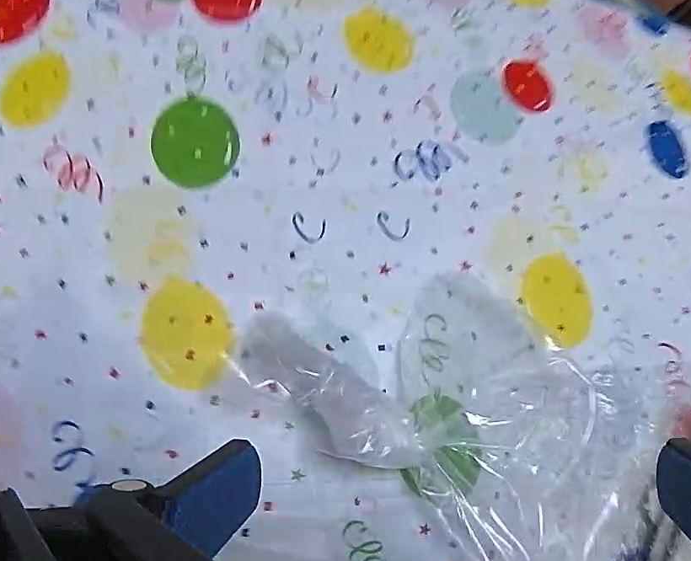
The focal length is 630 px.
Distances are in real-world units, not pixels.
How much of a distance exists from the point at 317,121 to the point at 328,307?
0.098 meters

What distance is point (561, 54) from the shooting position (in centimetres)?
37.8

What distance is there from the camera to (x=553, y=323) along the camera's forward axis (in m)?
0.299

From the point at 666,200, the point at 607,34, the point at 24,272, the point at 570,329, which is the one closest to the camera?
the point at 24,272

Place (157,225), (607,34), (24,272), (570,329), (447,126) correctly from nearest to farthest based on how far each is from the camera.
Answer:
(24,272), (157,225), (570,329), (447,126), (607,34)

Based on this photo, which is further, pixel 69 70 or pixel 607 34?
pixel 607 34

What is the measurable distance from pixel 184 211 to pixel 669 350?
0.259m

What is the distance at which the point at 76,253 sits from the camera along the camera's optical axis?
25.6cm

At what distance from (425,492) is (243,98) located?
20.5 centimetres

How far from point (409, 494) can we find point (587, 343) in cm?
12.2

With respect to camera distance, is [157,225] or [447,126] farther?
[447,126]

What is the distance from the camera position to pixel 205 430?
242 millimetres

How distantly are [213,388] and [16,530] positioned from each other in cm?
17.4

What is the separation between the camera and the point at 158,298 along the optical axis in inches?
10.17

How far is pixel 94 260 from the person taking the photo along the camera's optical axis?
10.15 inches

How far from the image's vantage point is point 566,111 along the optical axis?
14.08 inches

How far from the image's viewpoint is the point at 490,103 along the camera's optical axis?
0.344 metres

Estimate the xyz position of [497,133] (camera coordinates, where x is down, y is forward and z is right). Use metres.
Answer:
(-0.082, 0.336, 0.083)

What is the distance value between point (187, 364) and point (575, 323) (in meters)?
0.187

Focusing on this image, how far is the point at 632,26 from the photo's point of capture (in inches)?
16.25

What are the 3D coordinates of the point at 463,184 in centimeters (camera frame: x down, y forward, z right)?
(-5.0, 31.7, 6.0)

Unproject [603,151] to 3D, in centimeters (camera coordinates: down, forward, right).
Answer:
(-8.0, 35.3, 15.4)

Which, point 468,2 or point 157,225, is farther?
point 468,2
